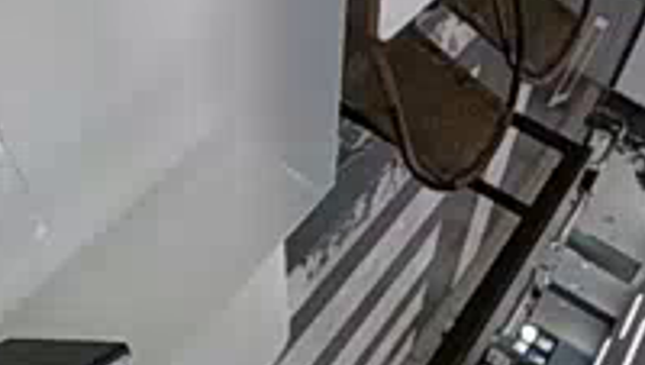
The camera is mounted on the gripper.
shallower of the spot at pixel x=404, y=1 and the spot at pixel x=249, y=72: the spot at pixel x=249, y=72
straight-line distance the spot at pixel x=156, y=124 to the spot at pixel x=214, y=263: 0.083 meters
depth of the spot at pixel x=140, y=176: 0.419 meters
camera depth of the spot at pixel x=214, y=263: 0.402 meters
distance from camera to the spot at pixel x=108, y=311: 0.393 meters
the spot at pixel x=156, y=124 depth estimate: 0.406 meters
